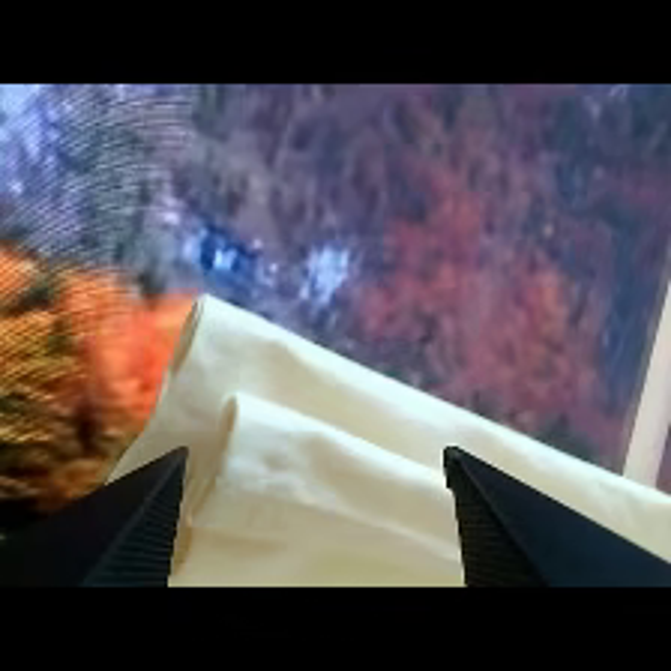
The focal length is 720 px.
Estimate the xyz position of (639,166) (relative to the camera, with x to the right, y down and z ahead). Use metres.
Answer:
(0.143, -0.081, 0.317)

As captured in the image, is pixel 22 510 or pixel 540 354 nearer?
pixel 22 510

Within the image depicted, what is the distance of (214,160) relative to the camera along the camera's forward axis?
239 millimetres

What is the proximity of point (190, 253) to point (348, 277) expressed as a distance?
0.190 feet

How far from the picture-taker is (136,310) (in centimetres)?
22.7

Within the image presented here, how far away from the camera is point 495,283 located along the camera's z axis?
28.6cm

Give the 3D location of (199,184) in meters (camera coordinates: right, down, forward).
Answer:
(-0.038, -0.054, 0.237)

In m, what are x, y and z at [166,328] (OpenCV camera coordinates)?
(-0.048, -0.007, 0.231)

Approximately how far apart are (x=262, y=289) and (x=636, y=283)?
0.574 ft

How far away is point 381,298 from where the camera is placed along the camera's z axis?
10.40 inches

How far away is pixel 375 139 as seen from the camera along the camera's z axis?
0.263 m

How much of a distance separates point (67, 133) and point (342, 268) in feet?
0.330

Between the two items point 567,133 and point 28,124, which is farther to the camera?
point 567,133

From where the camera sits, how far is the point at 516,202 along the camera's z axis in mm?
290

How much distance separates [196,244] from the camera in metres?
0.236

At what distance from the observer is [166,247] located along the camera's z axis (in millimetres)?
233

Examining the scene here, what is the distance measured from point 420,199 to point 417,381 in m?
0.069

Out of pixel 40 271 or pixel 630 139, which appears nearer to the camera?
pixel 40 271

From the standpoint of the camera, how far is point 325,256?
254mm

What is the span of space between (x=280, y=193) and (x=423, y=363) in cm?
8.3

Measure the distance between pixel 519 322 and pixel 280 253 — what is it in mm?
106
